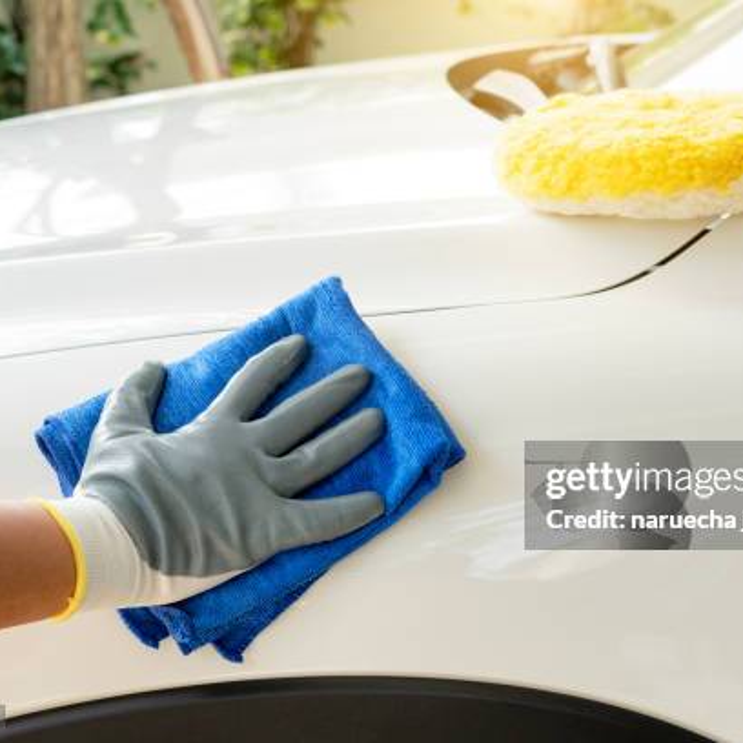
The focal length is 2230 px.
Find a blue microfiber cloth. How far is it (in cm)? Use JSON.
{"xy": [376, 468], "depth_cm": 137.1}
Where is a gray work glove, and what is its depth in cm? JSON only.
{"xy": [212, 481], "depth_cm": 134.9}
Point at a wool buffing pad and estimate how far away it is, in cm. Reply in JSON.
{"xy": [683, 152], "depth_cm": 142.2}
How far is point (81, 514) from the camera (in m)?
1.329
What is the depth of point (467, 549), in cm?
134.4
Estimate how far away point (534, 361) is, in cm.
137.4
